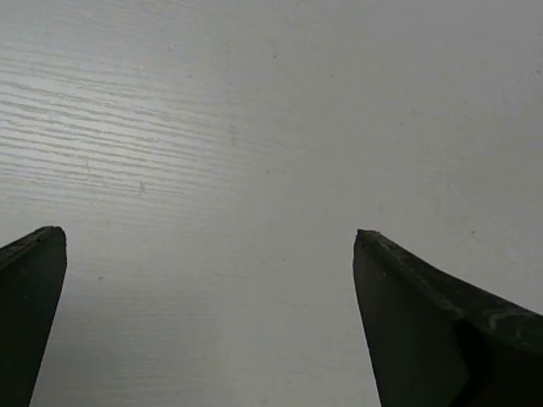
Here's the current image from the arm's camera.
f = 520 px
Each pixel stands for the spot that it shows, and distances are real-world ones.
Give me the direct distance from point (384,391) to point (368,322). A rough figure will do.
Approximately 2 centimeters.
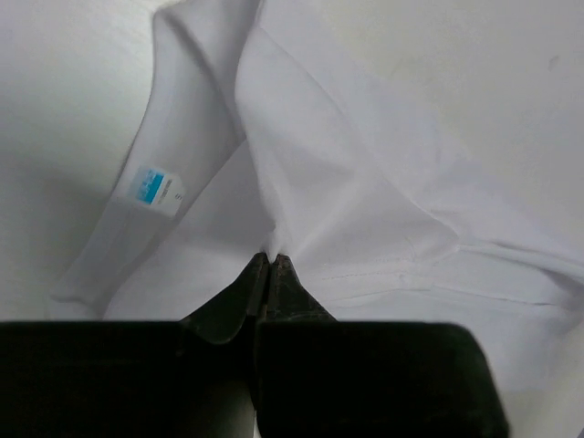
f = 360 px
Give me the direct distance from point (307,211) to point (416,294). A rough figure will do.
Approximately 15 centimeters.
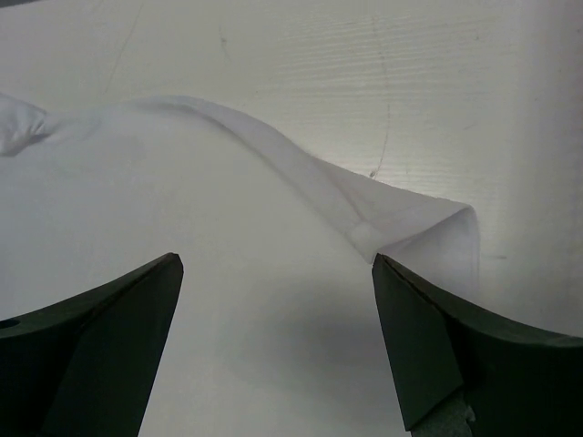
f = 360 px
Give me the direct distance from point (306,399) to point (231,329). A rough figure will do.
Approximately 7 centimeters.
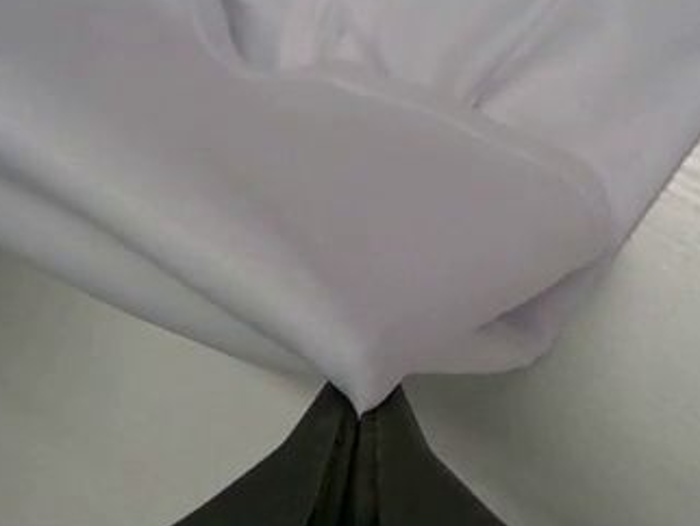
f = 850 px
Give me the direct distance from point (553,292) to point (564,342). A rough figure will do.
Approximately 2 centimeters.
